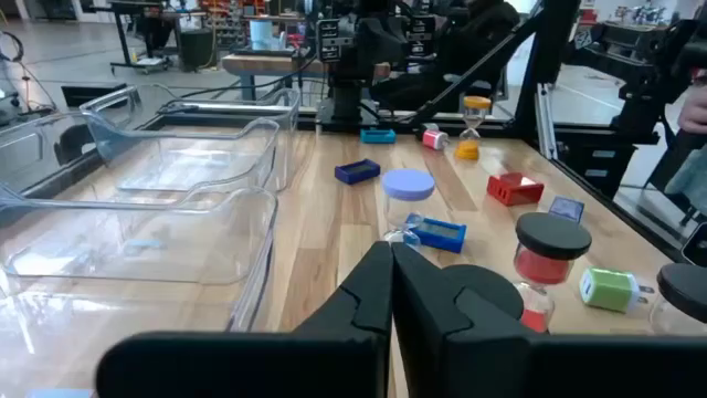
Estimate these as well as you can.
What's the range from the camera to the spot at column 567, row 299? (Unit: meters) About 0.291 meters.
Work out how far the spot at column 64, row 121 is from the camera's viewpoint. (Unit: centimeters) 44.9 centimeters or so.
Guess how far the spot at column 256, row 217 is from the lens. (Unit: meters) Close to 0.365 meters.
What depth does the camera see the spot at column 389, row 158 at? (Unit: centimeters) Roughly 55.8 centimeters.
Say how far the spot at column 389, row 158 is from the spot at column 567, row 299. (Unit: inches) roughly 12.9 inches
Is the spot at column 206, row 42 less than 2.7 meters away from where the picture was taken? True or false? False.
